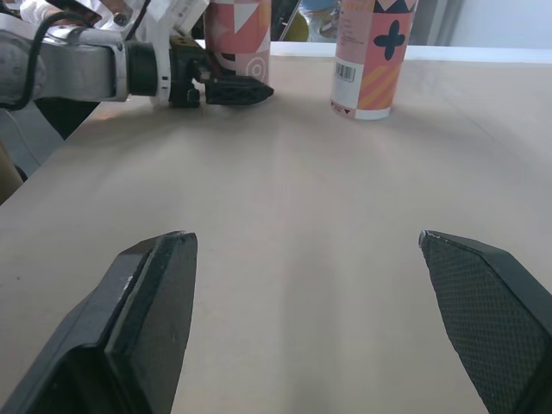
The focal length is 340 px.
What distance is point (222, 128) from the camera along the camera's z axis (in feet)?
1.118

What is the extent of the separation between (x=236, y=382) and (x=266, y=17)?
12.93 inches

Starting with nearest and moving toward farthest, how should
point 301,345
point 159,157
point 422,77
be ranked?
point 301,345 < point 159,157 < point 422,77

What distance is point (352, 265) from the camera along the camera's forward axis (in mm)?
199

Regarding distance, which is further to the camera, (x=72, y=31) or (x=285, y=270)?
(x=72, y=31)

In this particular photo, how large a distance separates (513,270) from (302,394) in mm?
104

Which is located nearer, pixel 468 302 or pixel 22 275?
pixel 468 302

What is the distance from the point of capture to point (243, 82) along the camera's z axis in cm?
35.4

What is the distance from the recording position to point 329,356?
0.155 meters

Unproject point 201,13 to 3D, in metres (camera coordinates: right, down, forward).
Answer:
(-0.074, -0.189, 0.324)

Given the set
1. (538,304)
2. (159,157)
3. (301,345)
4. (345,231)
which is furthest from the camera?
(159,157)

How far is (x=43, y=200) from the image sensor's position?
0.794ft

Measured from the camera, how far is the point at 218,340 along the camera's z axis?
0.160 metres

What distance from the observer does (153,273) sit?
0.069 metres

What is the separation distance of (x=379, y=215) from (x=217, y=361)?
0.474ft

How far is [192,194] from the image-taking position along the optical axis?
0.251m

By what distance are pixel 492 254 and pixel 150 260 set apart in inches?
2.96

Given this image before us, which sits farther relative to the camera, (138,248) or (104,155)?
(104,155)

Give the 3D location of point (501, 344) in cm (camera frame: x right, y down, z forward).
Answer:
(4.5, 2.7, 6.8)

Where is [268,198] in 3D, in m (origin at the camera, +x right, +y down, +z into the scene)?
(-0.007, -0.007, 0.248)

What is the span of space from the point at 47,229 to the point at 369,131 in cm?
28.7

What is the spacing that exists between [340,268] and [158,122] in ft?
0.834

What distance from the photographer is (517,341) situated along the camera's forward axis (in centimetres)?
6.3
